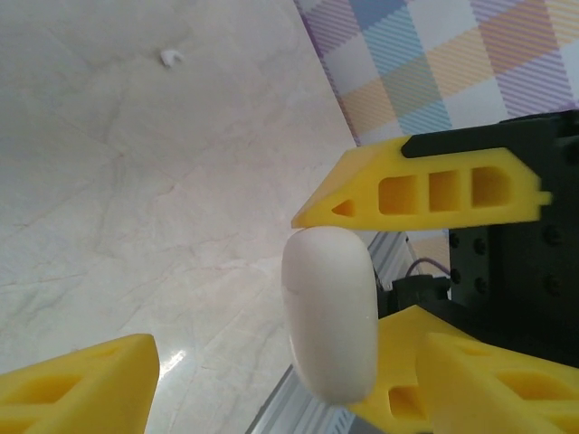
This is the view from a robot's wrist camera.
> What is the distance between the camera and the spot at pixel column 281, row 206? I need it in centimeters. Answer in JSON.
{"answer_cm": 46.6}
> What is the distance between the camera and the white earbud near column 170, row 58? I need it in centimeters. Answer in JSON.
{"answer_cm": 37.1}
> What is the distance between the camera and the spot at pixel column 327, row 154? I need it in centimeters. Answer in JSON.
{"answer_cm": 59.9}
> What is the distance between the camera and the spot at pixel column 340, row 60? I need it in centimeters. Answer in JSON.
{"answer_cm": 70.7}
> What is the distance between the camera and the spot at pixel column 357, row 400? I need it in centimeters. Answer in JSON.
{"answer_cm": 8.4}
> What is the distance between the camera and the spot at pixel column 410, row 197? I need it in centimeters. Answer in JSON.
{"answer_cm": 9.6}
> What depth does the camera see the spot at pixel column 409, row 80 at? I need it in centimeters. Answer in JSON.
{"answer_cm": 66.2}
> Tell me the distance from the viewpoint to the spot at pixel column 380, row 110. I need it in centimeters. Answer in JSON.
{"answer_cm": 71.0}
